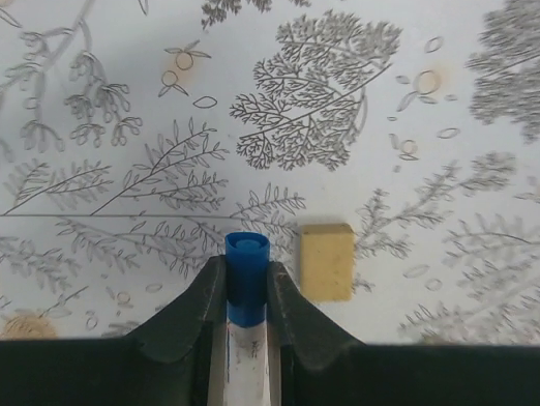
Let me know whether the spot at 222,157 is farther from the camera than 0.4 m. True or false?
False.

Let me know whether the spot at 29,211 is farther from the camera than 0.36 m. True or false?
False.

Let me know whether the spot at 433,230 is farther from the camera than 0.36 m. True or false?
False.

Let me know whether the spot at 191,198 is farther from the camera than 0.07 m. True or false?
True.

Let me know whether the spot at 336,292 is farther from the camera than 0.4 m. True or false?
False.

Let me know whether the spot at 424,207 is farther from the camera than 0.1 m. True or false?
True.

What is the distance between the spot at 418,244 and the spot at 29,211, measured point to point in m? Just the number.
0.176

What depth does the camera see the spot at 418,244 at in m? Just the number.
0.185

